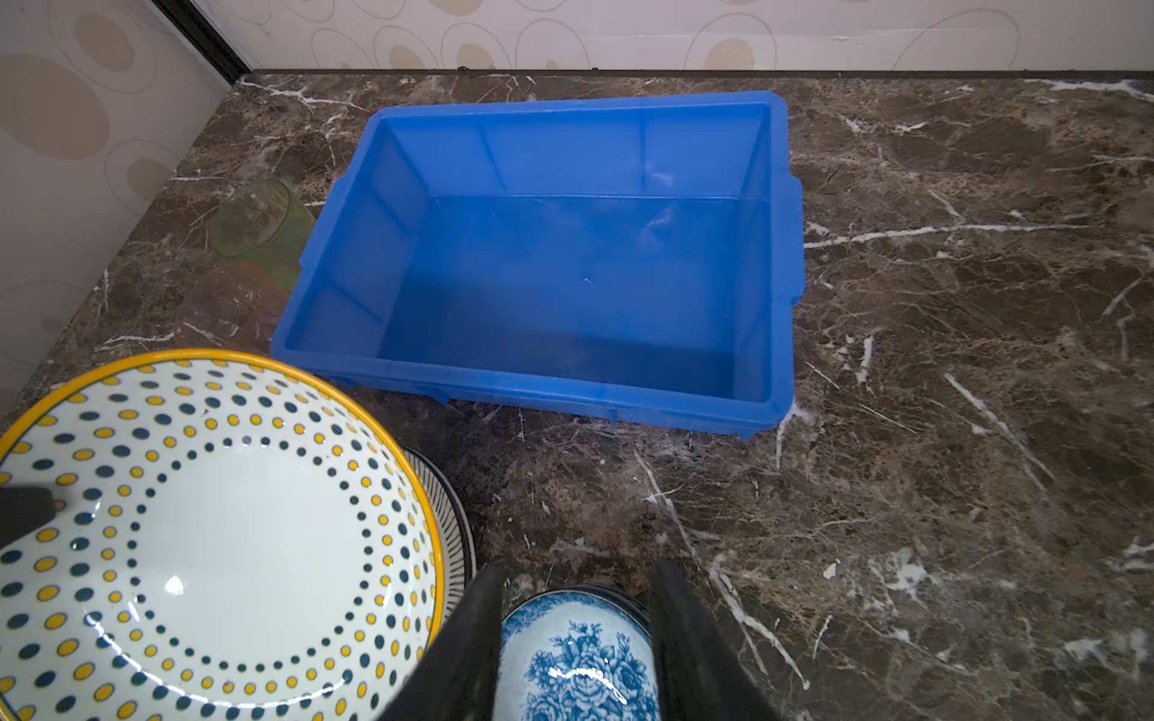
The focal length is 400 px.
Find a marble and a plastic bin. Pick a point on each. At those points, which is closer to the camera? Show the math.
Marble: pixel (911, 549), depth ~ 27.1 cm
Plastic bin: pixel (550, 256), depth ~ 39.7 cm
Depths: 27.1 < 39.7
Closer: marble
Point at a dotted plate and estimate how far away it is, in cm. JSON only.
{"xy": [230, 579], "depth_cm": 20.9}
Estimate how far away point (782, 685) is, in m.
0.258
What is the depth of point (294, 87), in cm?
59.3
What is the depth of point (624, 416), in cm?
31.2
